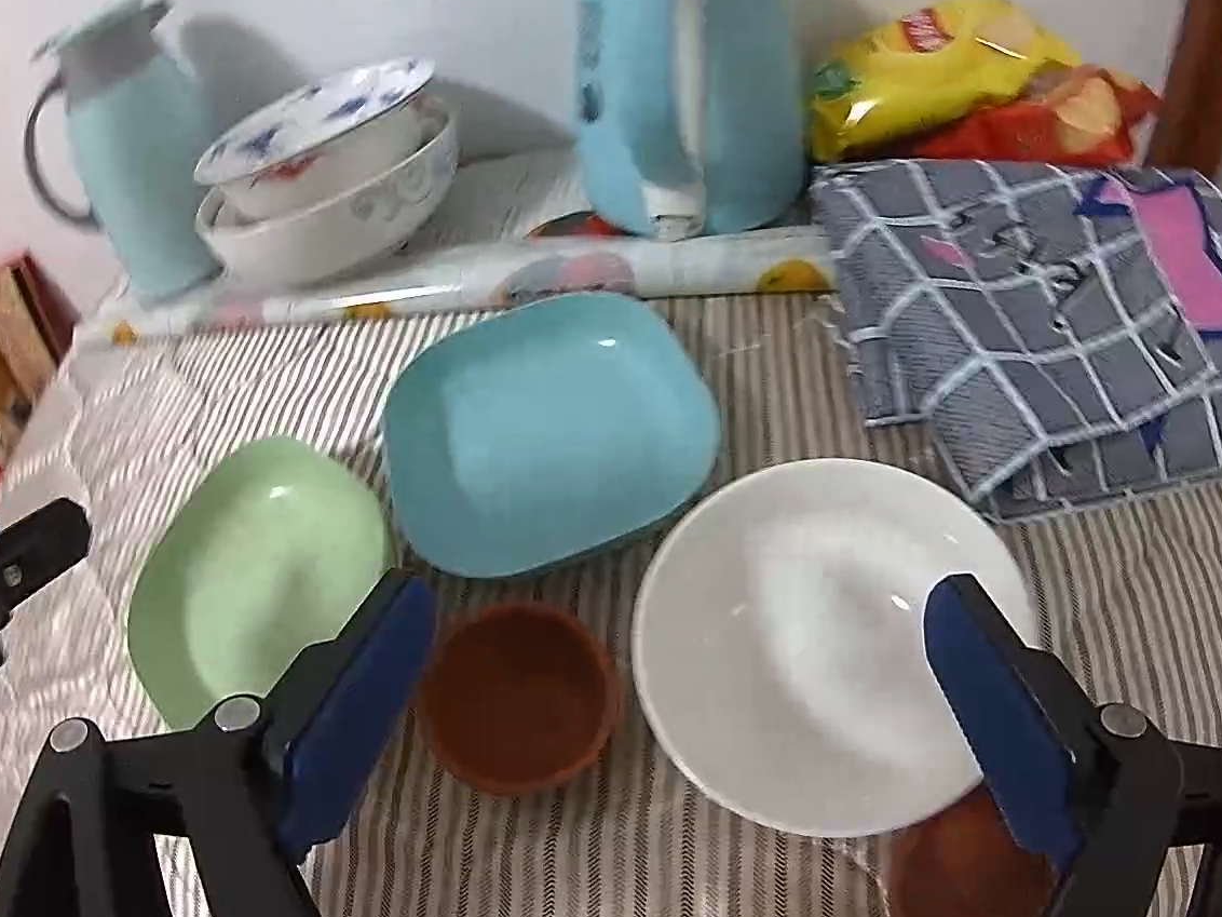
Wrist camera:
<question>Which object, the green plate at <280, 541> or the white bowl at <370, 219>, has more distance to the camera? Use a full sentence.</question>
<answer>In terms of distance to the camera, between the green plate at <280, 541> and the white bowl at <370, 219> the larger belongs to the white bowl.</answer>
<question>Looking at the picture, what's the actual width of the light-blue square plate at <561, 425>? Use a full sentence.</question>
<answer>The real-world width of the light-blue square plate at <561, 425> is close to 143 millimeters.</answer>
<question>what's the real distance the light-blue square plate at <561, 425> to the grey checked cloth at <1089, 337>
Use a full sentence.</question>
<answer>Measured point to point, the light-blue square plate at <561, 425> and the grey checked cloth at <1089, 337> are 256 millimeters apart.</answer>
